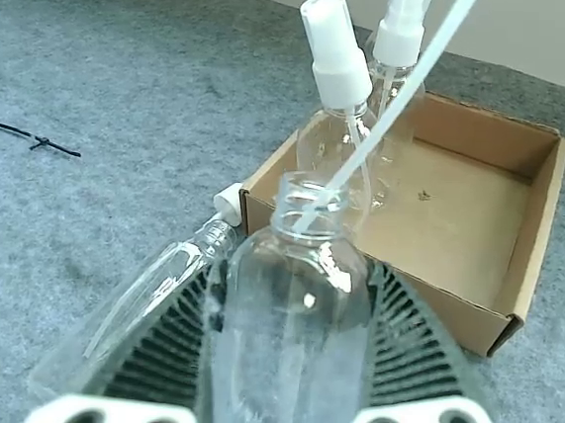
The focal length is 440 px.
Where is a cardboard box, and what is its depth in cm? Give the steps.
Pixel: (539, 206)
Edges: (387, 204), (545, 249)
Span in the image = sqrt((545 - 387)**2 + (249 - 204)**2) = 164 px
Physical span ~ 10.1 cm
Depth = focal length * physical span / span in the image = 440 * 10.1 / 164 = 27.1 cm
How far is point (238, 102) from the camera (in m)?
0.374
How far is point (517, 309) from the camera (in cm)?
19.7
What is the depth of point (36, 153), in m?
0.316
